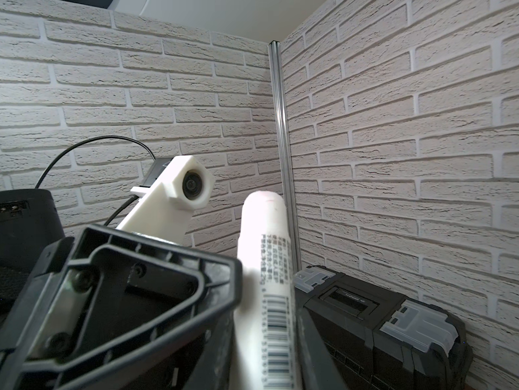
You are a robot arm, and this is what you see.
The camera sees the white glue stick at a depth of 69 mm.
